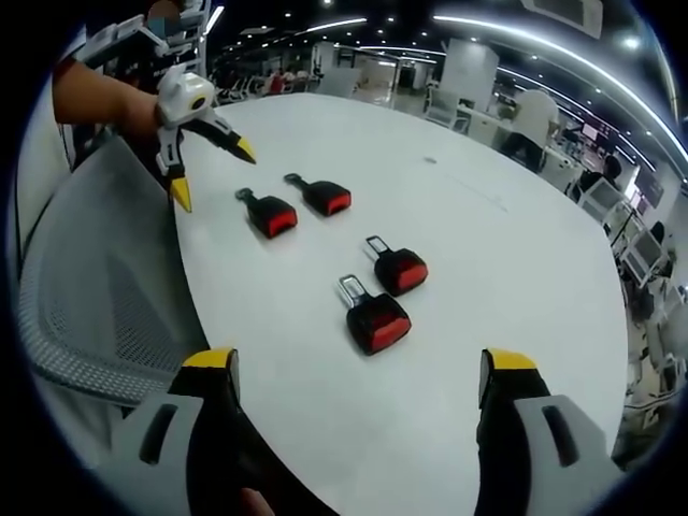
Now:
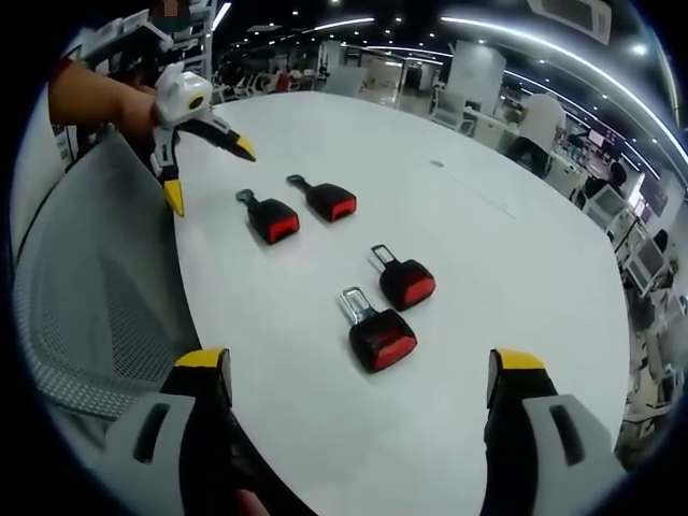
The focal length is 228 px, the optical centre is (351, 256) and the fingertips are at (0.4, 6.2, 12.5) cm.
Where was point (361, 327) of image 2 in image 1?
[357, 311]
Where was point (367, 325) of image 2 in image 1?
[362, 308]
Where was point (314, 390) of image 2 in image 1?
[314, 373]
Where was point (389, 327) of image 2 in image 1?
[384, 310]
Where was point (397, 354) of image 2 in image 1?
[392, 335]
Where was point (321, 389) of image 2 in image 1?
[321, 372]
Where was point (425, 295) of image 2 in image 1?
[418, 281]
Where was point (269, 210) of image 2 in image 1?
[267, 206]
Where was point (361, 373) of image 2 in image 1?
[359, 355]
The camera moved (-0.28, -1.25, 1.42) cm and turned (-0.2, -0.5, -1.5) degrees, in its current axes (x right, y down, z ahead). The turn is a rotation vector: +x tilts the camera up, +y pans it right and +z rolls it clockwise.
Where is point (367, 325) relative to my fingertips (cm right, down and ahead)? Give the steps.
Same point in image 1: (362, 308)
Lens distortion: small
With the camera's turn undone = (362, 308) rotated by (0.2, 0.5, 1.5) degrees = (363, 307)
Shift in y = 307 - 325 = -18 px
Pixels from centre = 307 - 256 = 51 px
Depth = (focal length * move down - pixels from centre * move ahead) / shift = (228 * (-1.25) - 51 * 1.42) / (-18) = (-285 - 72.42) / (-18) = -357.42 / (-18) = 19.9 cm
Right of the camera = (x - centre x) * depth / focal length = (367 - 351) * 19.9 / 228 = 1.4 cm
Down from the camera = (y - centre y) * depth / focal length = (325 - 256) * 19.9 / 228 = 6.0 cm
From the fingertips = (right, down, depth) - fingertips = (1.4, 6.0, 19.9) - (0.4, 6.2, 12.5) = (1.0, -0.2, 7.4) cm
If I closed now, would that point be between the fingertips? no
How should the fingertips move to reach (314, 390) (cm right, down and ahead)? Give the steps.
Same point in image 1: (314, 373)
Lens distortion: too large to triangulate
Estimated depth: about 17.1 cm
Right of the camera: about -3.2 cm
Down from the camera: about 11.6 cm
From the fingertips = (right, down, depth) - fingertips = (-3.2, 11.6, 17.1) - (0.4, 6.2, 12.5) = (-3.6, 5.4, 4.6) cm
If I closed now, would that point be between the fingertips? no
